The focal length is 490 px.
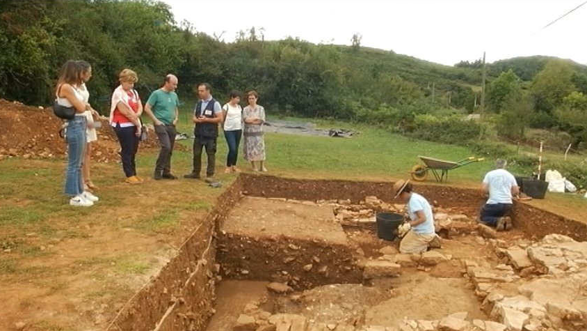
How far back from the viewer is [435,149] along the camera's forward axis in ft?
60.5

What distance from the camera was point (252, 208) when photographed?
8.56m

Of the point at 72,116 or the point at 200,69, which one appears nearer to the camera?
the point at 72,116

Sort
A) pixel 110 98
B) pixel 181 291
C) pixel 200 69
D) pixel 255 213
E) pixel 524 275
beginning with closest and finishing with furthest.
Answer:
pixel 181 291, pixel 524 275, pixel 255 213, pixel 110 98, pixel 200 69

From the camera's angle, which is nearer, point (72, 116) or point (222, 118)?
point (72, 116)

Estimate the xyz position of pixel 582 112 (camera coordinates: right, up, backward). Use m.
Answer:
(9.12, 1.67, -15.50)

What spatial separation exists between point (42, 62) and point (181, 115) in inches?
441

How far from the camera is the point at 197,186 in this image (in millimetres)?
8091

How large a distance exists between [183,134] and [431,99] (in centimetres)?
2642

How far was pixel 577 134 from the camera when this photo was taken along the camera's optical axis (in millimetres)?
14940

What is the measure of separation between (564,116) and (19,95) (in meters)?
17.9

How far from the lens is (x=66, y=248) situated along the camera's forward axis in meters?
4.67

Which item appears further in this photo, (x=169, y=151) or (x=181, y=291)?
(x=169, y=151)

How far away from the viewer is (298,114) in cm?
3253

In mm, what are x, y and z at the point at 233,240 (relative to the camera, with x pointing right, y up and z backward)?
(-873, -1090, -7120)

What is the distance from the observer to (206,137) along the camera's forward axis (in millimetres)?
8567

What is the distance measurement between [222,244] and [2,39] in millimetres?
10339

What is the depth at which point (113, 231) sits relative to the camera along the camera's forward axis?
526 centimetres

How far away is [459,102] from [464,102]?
203cm

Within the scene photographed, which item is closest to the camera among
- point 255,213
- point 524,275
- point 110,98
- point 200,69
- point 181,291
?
point 181,291

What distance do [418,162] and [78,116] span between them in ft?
34.7

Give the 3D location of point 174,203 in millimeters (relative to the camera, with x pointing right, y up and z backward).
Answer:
(-1647, -518, -6770)

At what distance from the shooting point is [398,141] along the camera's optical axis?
20618mm
